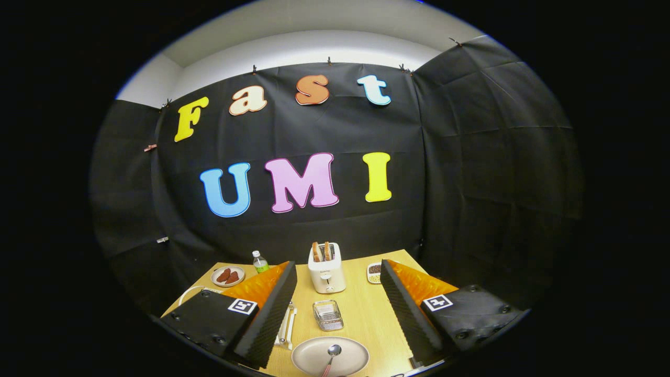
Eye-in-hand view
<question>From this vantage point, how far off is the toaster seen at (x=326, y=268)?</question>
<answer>Around 20.9 inches</answer>
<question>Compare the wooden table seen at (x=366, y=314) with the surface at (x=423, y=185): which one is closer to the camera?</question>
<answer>The wooden table seen at (x=366, y=314)</answer>
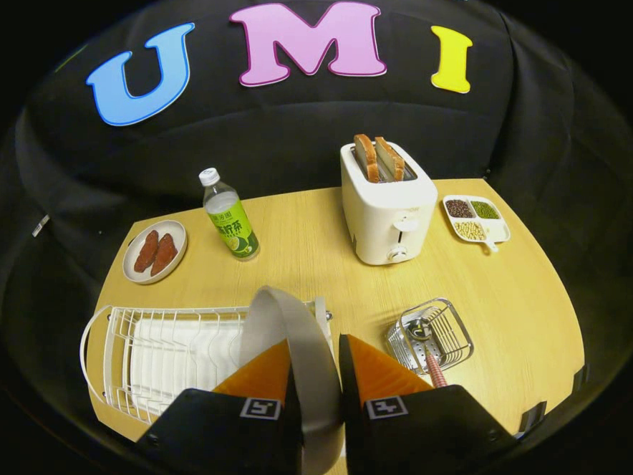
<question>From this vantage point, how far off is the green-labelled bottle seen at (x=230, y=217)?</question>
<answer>Around 13.3 inches</answer>
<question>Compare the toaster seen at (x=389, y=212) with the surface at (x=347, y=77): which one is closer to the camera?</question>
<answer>The toaster seen at (x=389, y=212)</answer>
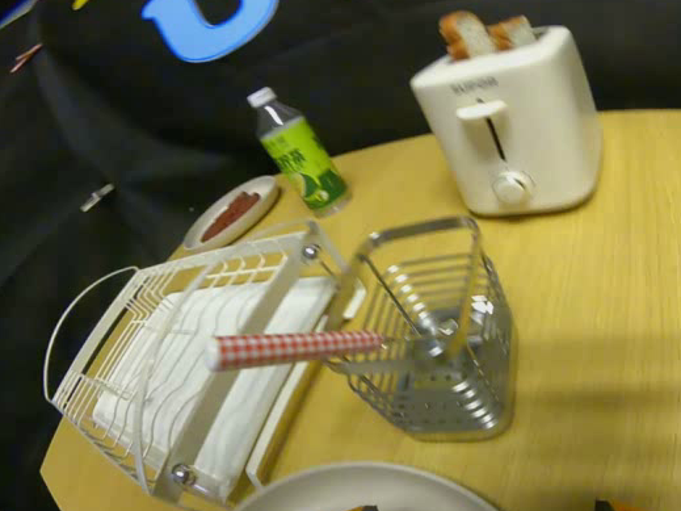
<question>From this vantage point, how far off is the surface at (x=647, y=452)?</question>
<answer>Around 5.7 inches</answer>
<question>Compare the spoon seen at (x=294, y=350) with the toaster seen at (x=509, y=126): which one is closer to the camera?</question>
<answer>The spoon</answer>
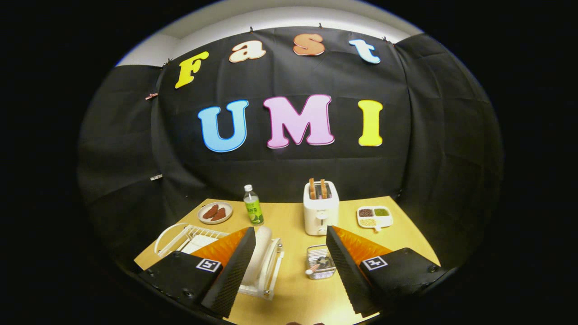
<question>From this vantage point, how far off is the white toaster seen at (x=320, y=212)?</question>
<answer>Around 17.5 inches</answer>
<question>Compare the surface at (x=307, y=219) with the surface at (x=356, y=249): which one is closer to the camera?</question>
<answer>The surface at (x=356, y=249)</answer>
